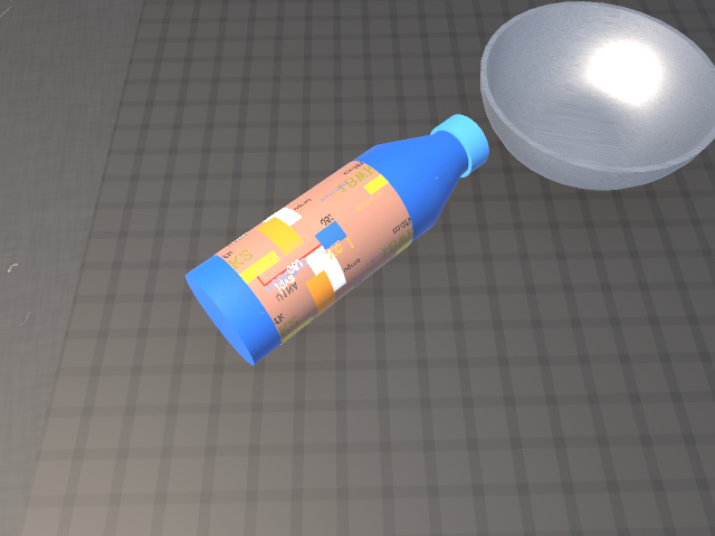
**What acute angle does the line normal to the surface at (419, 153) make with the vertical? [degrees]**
21 deg.

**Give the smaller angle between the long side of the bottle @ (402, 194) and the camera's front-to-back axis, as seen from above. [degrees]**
49 deg.

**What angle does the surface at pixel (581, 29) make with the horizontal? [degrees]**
69 deg.

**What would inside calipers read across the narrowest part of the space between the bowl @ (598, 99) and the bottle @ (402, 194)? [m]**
0.008 m.

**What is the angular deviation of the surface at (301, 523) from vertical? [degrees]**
90 deg.

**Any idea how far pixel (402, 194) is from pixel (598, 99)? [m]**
0.165 m.

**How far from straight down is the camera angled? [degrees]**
30 deg.

